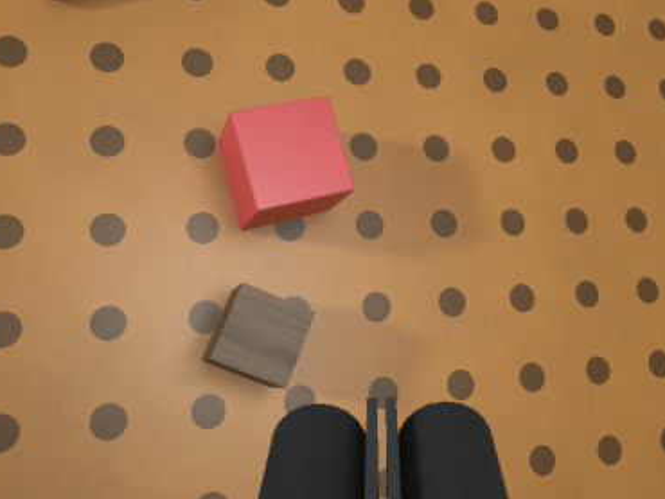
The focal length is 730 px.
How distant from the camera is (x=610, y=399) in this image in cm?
42.4

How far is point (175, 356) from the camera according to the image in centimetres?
36.2

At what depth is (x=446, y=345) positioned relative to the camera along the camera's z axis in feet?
1.317

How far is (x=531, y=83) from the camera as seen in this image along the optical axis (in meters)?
0.446

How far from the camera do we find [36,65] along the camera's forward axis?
366 mm

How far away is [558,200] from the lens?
0.437 m

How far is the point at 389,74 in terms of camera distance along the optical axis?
0.419m

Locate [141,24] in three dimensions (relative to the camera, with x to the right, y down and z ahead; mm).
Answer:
(-100, -119, 384)

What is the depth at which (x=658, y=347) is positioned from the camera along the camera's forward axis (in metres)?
0.440

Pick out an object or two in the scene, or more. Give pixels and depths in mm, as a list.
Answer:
- cube [259, 336]: 337 mm
